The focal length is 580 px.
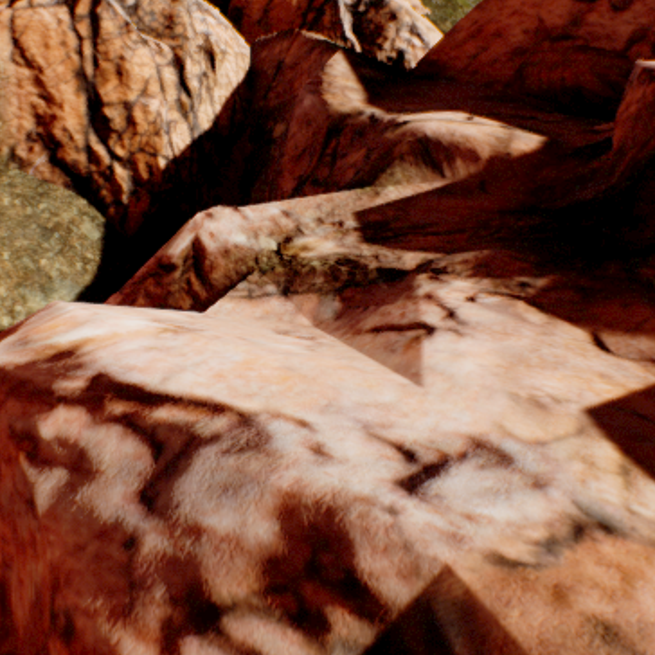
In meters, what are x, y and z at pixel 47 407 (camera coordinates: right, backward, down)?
(-2.59, -5.28, 0.71)

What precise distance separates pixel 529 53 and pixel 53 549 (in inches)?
928

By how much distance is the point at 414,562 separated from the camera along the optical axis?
12.8 ft

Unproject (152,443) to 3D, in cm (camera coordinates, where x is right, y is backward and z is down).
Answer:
(-146, -483, 93)

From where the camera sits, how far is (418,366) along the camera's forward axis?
691cm

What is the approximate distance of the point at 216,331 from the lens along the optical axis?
299 inches

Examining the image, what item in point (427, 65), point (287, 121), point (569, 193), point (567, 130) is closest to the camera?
point (569, 193)

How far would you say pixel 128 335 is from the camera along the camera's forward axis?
6.46 meters

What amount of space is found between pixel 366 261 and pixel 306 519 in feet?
23.8

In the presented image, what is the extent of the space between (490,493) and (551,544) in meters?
0.56

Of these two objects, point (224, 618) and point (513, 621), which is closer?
point (513, 621)

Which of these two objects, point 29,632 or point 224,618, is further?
point 29,632

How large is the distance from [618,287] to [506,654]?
22.3 ft

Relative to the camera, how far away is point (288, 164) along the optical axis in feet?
60.1

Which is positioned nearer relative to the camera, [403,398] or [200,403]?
[200,403]

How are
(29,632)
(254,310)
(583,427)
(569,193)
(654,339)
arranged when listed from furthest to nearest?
1. (569,193)
2. (254,310)
3. (654,339)
4. (583,427)
5. (29,632)

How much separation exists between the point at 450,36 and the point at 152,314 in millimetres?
21140

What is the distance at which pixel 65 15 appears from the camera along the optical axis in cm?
1831

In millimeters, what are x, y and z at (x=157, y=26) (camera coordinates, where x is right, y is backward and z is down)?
(-6446, -20069, -11418)

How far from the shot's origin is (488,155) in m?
13.6

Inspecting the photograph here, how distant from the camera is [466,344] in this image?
739cm

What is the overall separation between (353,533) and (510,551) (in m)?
1.01

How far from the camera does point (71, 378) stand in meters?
5.55
